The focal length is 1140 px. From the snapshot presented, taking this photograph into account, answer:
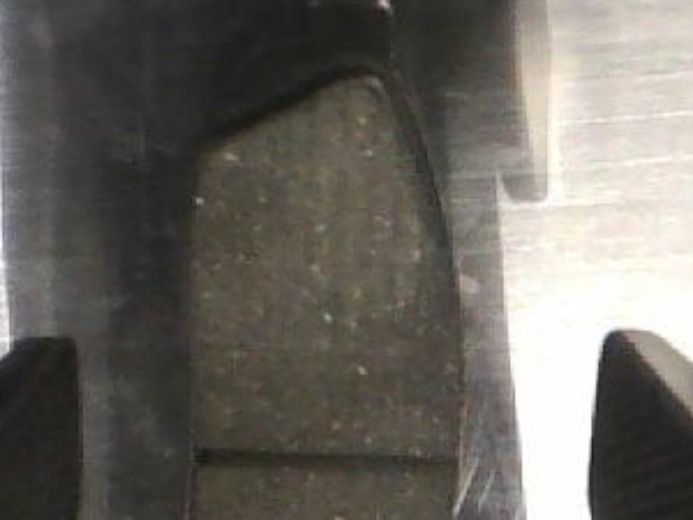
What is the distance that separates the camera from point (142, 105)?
0.464 ft

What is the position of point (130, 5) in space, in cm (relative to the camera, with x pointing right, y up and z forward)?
(-2.6, 3.1, 13.7)

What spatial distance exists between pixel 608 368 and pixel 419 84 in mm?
41

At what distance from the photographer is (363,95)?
128mm

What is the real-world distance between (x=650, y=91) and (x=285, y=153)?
1.81 inches

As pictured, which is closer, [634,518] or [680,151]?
[634,518]

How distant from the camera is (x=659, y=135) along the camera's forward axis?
0.463 feet

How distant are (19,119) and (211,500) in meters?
0.05

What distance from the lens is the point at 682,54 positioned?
5.41 inches

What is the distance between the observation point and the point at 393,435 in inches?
5.63

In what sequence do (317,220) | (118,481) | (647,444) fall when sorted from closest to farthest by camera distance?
(647,444) → (317,220) → (118,481)

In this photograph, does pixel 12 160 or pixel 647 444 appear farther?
pixel 12 160

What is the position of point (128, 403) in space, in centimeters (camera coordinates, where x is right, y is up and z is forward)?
(-2.9, -1.9, 15.7)

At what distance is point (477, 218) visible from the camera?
145 mm

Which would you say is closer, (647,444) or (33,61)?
(647,444)

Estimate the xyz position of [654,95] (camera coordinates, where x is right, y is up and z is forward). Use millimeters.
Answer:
(38, 20, 139)

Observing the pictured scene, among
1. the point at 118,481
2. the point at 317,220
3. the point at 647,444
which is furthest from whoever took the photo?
the point at 118,481

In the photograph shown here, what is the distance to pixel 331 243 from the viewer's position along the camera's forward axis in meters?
0.13

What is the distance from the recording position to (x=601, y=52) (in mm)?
138

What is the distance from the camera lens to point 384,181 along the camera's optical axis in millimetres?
131

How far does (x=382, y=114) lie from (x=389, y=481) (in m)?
0.05

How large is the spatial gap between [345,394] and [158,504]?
3.8cm

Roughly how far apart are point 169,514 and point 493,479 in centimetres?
4.5
